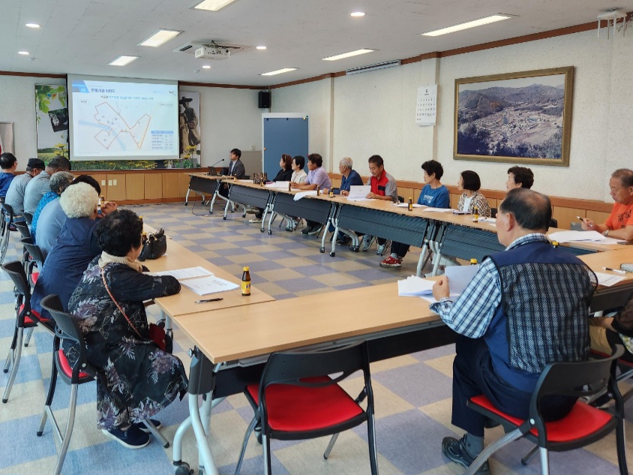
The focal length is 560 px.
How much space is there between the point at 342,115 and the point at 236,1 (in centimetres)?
589

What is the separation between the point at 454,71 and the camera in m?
8.67

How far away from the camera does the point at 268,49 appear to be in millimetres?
8529

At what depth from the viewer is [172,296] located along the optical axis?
2648mm

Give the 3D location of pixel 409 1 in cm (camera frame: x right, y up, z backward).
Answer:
(93, 237, -571)

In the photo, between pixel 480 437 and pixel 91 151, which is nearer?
pixel 480 437

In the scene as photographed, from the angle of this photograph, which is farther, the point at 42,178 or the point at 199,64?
the point at 199,64

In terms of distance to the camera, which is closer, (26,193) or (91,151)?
(26,193)

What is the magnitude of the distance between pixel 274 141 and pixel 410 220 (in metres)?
6.77

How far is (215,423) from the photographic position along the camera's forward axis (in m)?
2.87

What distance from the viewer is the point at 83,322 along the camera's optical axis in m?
2.35

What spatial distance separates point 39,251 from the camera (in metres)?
3.73

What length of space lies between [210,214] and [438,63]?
5.03 metres

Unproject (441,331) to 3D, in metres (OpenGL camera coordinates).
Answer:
(0.58, -0.43, -2.63)

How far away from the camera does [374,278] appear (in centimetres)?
599

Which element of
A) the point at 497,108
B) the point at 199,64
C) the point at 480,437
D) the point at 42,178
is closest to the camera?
the point at 480,437

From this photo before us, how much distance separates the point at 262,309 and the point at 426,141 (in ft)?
23.8

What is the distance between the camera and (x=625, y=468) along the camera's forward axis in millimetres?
2081

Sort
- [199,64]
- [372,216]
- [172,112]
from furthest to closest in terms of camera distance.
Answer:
1. [172,112]
2. [199,64]
3. [372,216]

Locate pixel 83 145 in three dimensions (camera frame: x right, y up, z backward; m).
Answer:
(-4.97, 1.96, -11.75)

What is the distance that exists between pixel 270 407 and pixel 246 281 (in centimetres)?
75

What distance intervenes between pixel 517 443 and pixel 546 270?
1.13 metres

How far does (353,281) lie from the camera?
5887 mm
